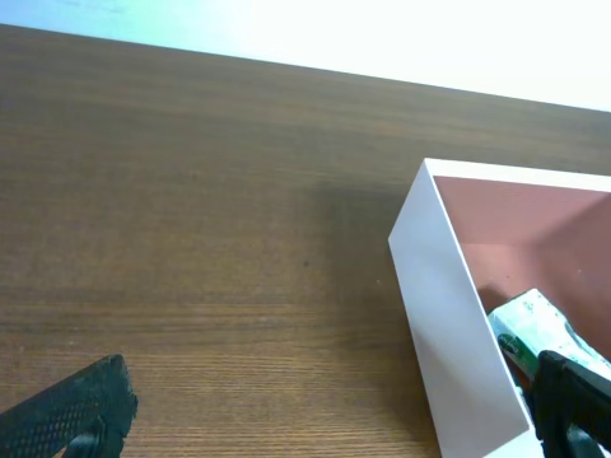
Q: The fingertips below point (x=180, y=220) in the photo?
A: Yes.
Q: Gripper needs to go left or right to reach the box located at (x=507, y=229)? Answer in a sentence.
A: Compared with the jaws, the box located at (x=507, y=229) is off to the right.
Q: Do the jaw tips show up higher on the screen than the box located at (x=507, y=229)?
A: No.
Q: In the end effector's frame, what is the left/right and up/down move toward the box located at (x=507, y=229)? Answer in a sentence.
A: The alignment correction needed for the box located at (x=507, y=229) in gripper coordinates is 6.1 inches to the right and 3.6 inches down.
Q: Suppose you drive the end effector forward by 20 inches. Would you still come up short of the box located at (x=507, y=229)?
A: no
